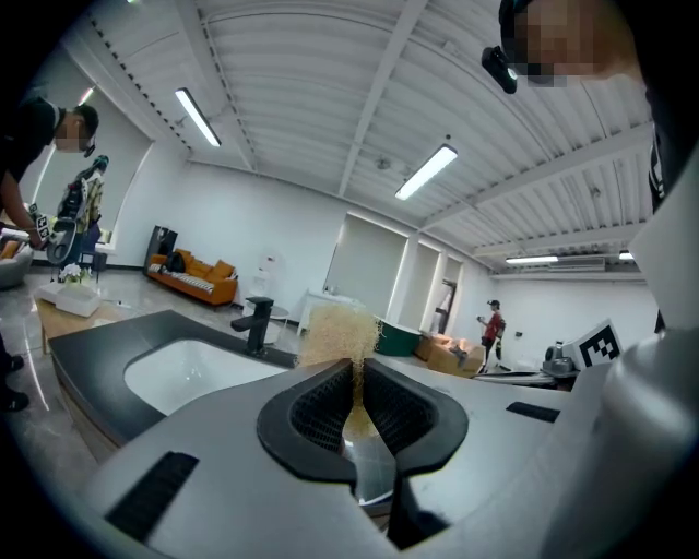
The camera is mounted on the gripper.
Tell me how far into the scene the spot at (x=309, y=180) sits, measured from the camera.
10 ft
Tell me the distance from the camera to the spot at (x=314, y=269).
10 ft
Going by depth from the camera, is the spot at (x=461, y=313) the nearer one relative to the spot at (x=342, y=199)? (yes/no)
no
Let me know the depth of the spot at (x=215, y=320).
6 ft
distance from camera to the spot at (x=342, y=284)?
11 ft
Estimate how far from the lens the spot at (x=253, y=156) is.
8 ft
